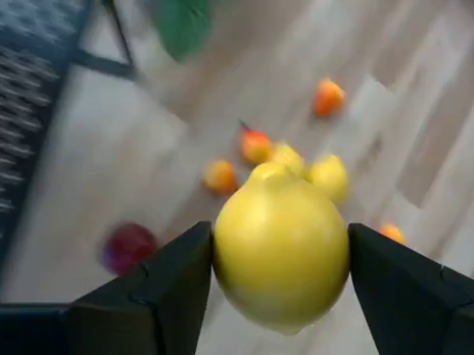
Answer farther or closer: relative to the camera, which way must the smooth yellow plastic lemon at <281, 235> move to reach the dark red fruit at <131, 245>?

farther

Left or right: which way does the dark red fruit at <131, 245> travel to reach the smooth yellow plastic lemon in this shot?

right

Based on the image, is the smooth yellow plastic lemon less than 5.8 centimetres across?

Yep.

